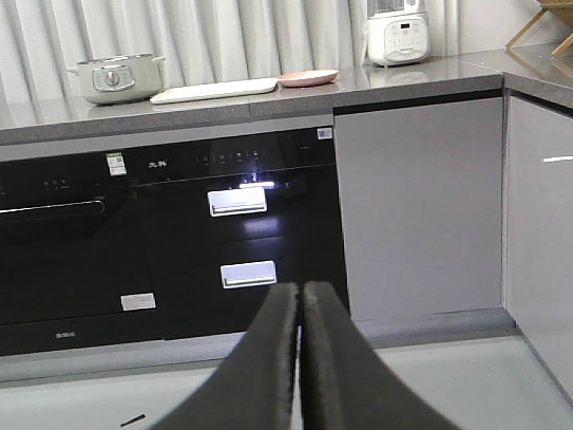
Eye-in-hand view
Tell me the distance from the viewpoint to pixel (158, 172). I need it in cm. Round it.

Depth: 149 centimetres.

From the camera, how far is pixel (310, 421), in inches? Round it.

4 inches from the camera.

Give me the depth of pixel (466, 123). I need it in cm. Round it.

Somewhere near 142 centimetres.

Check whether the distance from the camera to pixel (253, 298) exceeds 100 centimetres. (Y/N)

Y

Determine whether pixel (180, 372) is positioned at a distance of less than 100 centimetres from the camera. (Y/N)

N

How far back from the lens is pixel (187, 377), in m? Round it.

Pixel (187, 377) sits about 1.69 metres away.

